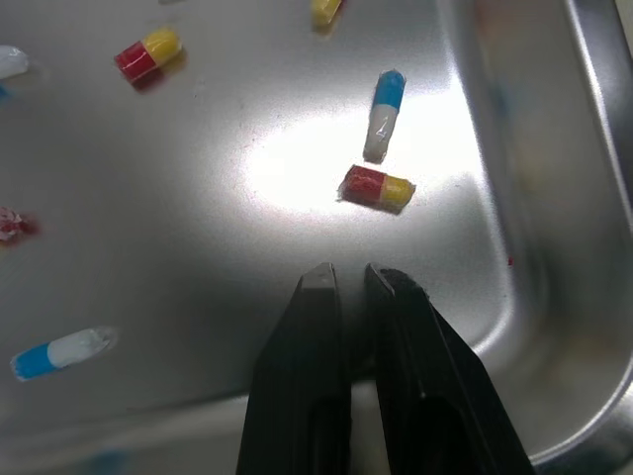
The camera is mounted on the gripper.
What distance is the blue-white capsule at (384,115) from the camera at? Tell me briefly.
Estimated at 103 millimeters.
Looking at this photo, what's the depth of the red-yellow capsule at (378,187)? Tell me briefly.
The red-yellow capsule at (378,187) sits about 101 millimeters away.
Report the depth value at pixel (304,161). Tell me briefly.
108 millimeters, roughly.
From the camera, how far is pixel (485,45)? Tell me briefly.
It's 106 millimeters away.
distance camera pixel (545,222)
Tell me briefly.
Approximately 96 millimeters.
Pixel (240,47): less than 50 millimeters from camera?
Nope
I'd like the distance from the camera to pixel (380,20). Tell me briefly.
112 millimeters from the camera.
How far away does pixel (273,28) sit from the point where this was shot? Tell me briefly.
That's 113 millimeters.
